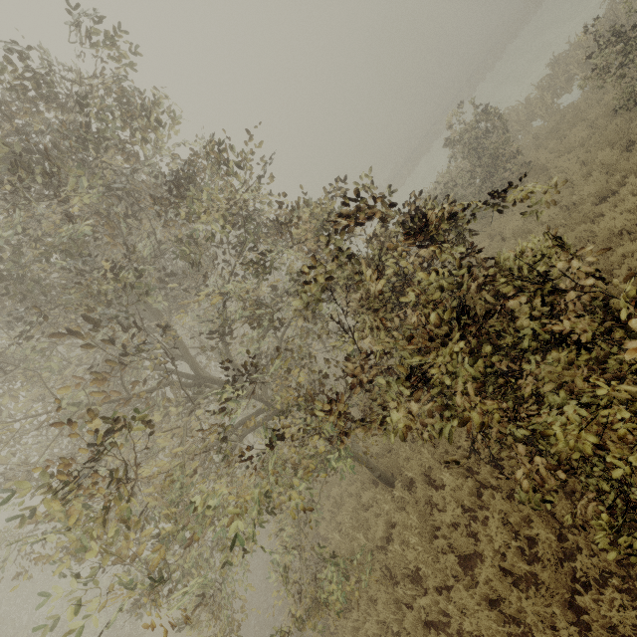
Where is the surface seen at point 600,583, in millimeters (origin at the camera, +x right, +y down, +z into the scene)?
(4291, 4034, 4844)

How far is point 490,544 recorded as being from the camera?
6.17 m

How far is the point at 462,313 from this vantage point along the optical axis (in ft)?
10.7

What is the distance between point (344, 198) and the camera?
11.0 feet

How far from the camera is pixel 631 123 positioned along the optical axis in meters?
10.3

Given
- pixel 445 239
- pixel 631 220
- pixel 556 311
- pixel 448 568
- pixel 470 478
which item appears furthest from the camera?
pixel 631 220

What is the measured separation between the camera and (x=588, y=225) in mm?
8672

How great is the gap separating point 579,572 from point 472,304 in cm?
469

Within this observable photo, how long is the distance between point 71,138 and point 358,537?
10.4 metres

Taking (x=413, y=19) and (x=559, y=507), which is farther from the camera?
(x=413, y=19)

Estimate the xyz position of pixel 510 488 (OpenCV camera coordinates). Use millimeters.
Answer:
(4056, 3592, 6742)

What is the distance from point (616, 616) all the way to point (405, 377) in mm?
4585

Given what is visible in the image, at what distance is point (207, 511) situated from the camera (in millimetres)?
4012

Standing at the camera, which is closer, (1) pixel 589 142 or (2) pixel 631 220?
(2) pixel 631 220

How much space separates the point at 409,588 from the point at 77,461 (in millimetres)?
7541

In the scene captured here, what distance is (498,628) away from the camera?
17.7 feet

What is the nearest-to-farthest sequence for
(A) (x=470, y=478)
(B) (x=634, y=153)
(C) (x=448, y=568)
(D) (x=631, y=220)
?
1. (C) (x=448, y=568)
2. (A) (x=470, y=478)
3. (D) (x=631, y=220)
4. (B) (x=634, y=153)

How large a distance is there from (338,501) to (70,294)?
9660 millimetres

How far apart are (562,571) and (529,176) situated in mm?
14343

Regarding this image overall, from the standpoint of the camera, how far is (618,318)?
299cm

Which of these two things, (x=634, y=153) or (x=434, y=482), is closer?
(x=434, y=482)

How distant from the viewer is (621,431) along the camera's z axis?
7.28ft
